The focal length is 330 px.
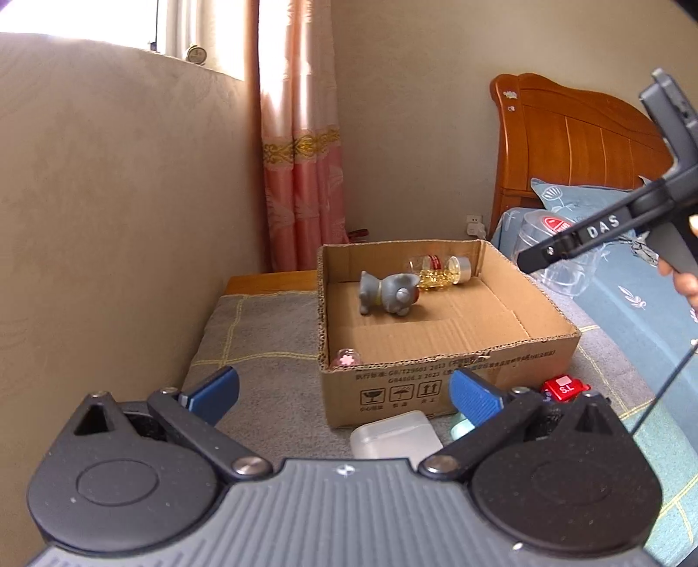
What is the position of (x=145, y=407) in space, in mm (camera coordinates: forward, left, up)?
(85, 64, -37)

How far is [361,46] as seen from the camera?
1.059 meters

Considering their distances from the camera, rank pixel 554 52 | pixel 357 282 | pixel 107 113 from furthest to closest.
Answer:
pixel 554 52 > pixel 357 282 > pixel 107 113

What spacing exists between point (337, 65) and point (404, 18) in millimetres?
376

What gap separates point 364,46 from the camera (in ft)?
3.476

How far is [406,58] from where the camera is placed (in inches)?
42.79

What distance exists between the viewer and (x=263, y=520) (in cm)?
4.1

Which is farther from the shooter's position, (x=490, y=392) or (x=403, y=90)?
(x=403, y=90)

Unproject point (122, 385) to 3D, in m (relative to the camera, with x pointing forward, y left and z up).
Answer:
(0.224, 0.192, -0.080)

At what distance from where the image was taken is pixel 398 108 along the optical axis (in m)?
1.203

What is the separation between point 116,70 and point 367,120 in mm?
1205

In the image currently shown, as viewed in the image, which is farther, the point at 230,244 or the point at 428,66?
the point at 428,66

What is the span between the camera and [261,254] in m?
0.773

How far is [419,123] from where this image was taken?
4.054ft

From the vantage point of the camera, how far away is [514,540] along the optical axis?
1.38 inches

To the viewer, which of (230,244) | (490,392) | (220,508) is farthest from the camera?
(230,244)

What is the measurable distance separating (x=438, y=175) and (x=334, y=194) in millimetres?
562

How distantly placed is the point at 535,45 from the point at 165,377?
181.6 cm

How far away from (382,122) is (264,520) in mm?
1419

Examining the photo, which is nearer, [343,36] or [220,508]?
[220,508]

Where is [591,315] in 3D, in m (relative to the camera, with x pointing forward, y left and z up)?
(0.711, -0.684, -0.064)

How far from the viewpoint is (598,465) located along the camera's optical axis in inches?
1.76

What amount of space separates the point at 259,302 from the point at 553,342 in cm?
36.8
